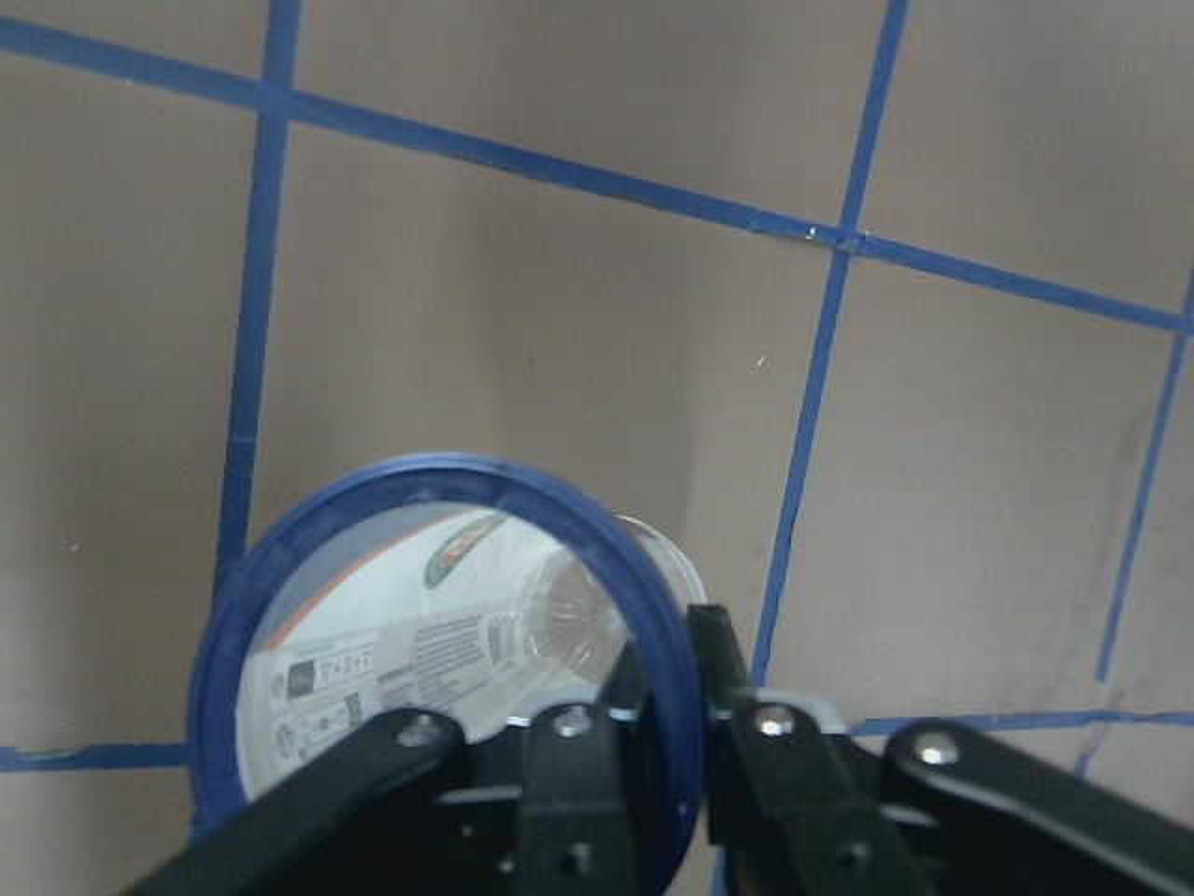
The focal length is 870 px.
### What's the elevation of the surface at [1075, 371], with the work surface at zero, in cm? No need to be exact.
0 cm

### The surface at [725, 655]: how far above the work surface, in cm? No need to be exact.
22 cm

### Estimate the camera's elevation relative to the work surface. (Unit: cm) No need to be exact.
33 cm

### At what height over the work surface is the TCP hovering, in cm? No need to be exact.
20 cm

